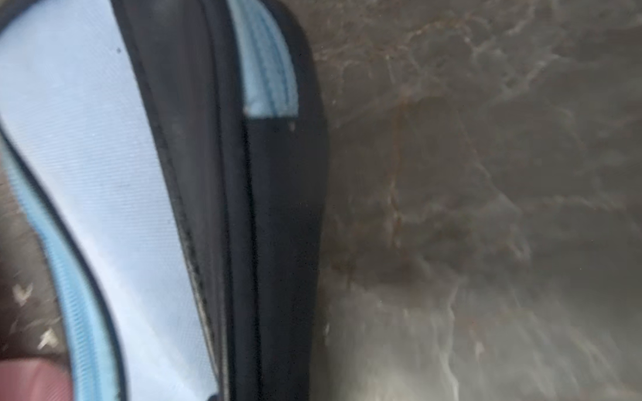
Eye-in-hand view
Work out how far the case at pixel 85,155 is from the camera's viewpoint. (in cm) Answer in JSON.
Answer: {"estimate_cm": 11.0}
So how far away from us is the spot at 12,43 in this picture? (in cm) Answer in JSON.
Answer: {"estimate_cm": 12.2}
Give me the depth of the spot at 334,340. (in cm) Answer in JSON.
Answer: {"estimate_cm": 13.9}
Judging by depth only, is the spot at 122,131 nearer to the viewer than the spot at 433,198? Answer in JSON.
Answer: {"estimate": true}
